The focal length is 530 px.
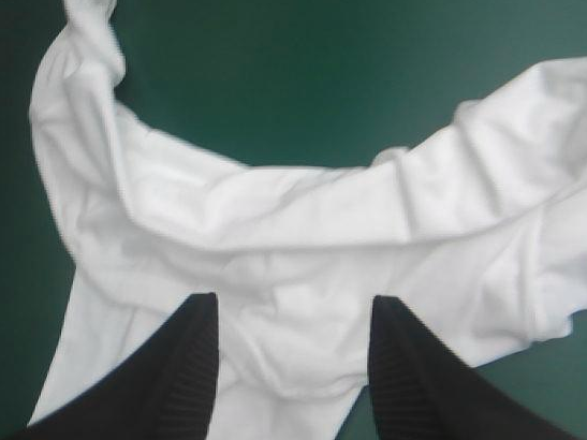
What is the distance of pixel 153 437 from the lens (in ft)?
0.238

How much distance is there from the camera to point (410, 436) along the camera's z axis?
3.55 inches

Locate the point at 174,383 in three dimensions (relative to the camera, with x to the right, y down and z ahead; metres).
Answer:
(-0.019, 0.025, 0.084)

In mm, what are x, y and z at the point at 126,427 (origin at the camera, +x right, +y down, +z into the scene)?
(-22, 27, 70)

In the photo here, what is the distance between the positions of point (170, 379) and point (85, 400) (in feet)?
0.041

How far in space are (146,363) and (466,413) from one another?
0.164 ft

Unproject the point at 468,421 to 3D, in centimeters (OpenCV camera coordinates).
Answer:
(2.3, 2.7, 7.3)

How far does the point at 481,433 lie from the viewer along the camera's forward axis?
7.0cm

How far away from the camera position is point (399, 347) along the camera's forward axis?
0.096 meters

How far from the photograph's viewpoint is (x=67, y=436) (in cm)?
6.8

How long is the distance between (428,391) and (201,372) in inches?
1.74

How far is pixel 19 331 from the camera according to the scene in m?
0.437

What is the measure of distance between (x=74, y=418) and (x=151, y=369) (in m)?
0.015

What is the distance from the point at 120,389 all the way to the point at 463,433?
0.049 metres

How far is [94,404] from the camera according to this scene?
77 millimetres

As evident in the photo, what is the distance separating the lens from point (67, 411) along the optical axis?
7.3 cm

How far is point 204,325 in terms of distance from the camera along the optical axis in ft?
0.349
